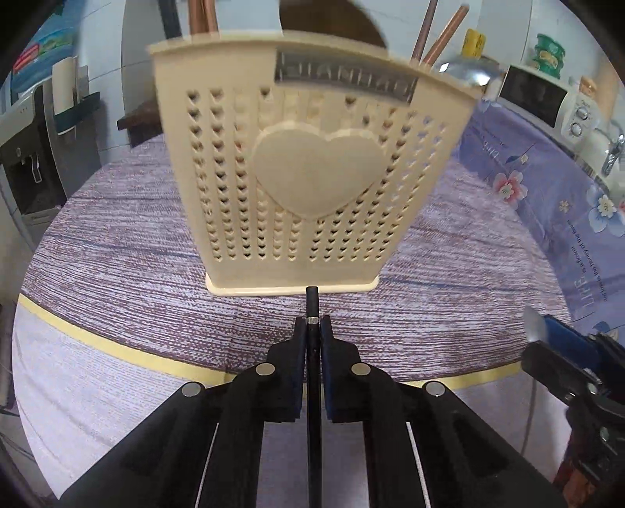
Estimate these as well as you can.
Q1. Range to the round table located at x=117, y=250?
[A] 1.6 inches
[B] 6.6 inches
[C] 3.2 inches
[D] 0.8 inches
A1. [B] 6.6 inches

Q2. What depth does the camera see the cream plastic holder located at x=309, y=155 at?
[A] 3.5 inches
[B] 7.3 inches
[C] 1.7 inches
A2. [A] 3.5 inches

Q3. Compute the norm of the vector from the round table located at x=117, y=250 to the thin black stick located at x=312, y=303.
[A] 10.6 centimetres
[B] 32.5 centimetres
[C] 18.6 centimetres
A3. [C] 18.6 centimetres

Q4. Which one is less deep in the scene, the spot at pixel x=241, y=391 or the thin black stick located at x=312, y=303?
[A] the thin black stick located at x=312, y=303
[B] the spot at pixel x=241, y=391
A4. [B] the spot at pixel x=241, y=391

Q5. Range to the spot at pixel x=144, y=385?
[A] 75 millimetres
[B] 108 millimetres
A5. [B] 108 millimetres

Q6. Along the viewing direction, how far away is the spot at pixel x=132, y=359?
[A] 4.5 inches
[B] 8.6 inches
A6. [A] 4.5 inches

